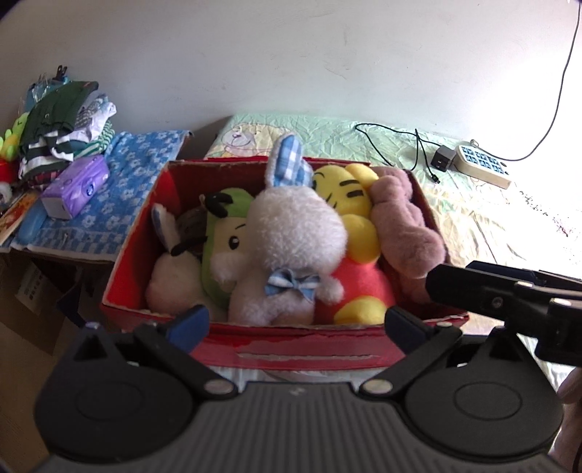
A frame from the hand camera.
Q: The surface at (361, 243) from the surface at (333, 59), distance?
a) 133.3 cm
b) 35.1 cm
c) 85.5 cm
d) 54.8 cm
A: d)
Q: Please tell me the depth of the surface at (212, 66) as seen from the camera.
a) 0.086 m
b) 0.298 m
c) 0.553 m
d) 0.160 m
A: c)
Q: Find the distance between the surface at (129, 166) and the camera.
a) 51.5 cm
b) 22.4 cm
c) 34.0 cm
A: a)
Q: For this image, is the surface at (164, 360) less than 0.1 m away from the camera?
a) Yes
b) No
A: a)
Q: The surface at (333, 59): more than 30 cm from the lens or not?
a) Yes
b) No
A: a)
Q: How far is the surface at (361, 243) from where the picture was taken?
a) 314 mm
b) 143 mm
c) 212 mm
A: c)
